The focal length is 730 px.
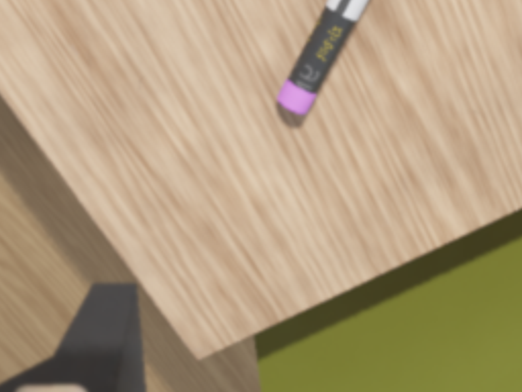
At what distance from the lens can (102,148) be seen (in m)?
0.383

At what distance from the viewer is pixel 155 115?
0.378 metres

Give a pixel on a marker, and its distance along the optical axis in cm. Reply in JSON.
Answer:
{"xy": [343, 6], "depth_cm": 34.3}

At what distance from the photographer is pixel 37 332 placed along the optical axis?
1273 mm

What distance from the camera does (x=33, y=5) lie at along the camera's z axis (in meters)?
0.345

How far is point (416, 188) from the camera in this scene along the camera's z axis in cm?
41.3

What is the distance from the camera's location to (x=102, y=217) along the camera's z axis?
403 millimetres

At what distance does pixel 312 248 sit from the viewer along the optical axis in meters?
0.426

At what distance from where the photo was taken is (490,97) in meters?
0.391
